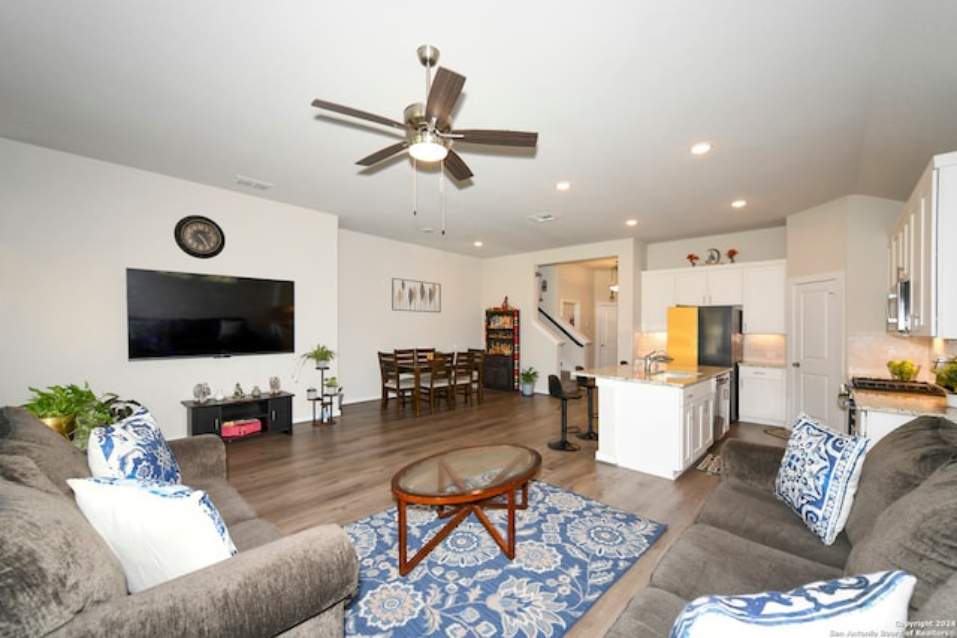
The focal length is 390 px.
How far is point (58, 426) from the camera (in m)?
2.420
